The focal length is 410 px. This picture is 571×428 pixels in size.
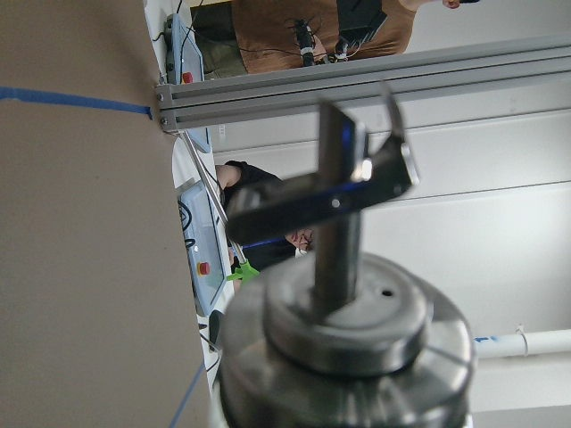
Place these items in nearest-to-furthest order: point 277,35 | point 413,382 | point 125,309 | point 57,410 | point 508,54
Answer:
1. point 413,382
2. point 57,410
3. point 125,309
4. point 508,54
5. point 277,35

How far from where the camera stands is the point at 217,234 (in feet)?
3.672

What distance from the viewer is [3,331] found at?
0.270 metres

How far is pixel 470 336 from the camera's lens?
157 millimetres

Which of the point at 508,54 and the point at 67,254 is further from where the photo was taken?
the point at 508,54

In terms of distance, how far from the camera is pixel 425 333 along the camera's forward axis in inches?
5.85

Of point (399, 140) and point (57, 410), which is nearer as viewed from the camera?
point (399, 140)

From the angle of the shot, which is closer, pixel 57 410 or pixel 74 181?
pixel 57 410

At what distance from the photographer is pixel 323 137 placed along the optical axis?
0.146 metres

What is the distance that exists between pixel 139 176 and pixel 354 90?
0.986 feet

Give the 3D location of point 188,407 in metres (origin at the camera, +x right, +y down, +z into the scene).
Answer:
(-0.139, 0.276, 0.586)

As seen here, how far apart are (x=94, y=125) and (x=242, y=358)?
0.345 m

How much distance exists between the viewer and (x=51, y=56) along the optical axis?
353 millimetres

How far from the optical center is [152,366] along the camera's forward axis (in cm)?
48.3

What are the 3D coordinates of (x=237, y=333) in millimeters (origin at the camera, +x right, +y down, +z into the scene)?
(-19, 47, 162)

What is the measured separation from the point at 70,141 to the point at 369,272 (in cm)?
31.4

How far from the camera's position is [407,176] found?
0.150 metres

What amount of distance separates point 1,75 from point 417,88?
466 mm

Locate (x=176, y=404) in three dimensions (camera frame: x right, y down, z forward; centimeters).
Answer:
(-14.6, 25.3, 54.4)

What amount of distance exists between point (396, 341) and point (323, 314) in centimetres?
2.7

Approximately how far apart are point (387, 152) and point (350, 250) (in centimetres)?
3.9

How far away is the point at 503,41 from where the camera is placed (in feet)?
1.775

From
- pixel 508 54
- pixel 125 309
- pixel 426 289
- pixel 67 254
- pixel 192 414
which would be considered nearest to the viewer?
pixel 426 289
